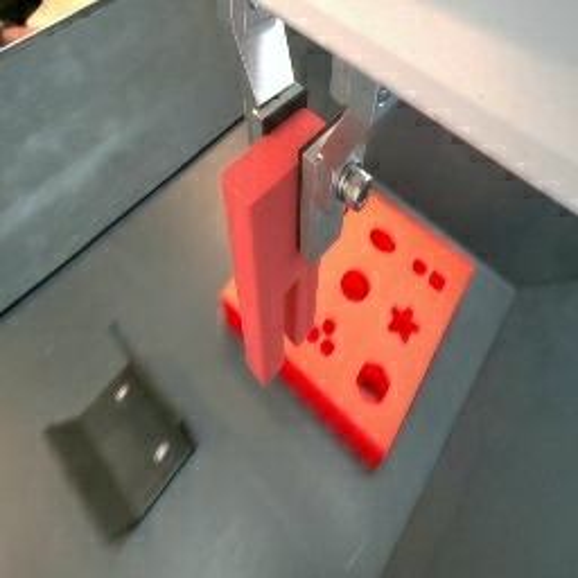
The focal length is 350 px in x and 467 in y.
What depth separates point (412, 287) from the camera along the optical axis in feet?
1.43

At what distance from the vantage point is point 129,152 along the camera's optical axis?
54.2cm

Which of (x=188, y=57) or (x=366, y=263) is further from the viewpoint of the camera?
(x=188, y=57)

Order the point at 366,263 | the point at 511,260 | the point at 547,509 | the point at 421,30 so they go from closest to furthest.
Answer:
the point at 421,30
the point at 547,509
the point at 366,263
the point at 511,260

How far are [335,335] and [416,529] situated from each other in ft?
0.56

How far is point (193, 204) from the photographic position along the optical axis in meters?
0.55

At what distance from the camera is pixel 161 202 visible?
0.56 m

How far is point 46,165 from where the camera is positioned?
0.49 m

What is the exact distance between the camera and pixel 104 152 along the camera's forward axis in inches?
20.66

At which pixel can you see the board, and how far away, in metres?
[380, 321], 0.414 metres

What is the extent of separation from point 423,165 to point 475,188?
0.08 m

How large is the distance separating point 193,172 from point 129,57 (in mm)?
158

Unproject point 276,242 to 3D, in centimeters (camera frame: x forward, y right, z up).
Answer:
(13.3, -0.2, 1.3)

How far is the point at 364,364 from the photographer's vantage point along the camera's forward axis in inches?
15.48

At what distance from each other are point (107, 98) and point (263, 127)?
1.660 ft

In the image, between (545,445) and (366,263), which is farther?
(366,263)

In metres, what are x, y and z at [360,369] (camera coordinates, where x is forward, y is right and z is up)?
(0.389, 0.086, -0.067)

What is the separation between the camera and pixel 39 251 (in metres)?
0.48
